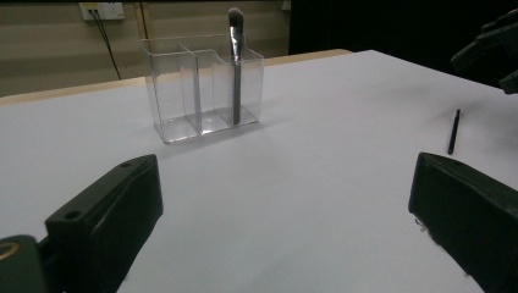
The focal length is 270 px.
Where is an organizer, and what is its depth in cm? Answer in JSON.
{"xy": [191, 65], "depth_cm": 26.4}
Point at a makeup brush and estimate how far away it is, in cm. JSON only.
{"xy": [235, 12], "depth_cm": 32.4}
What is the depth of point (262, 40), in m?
1.807
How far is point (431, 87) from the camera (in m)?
0.503
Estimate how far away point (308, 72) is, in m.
0.532
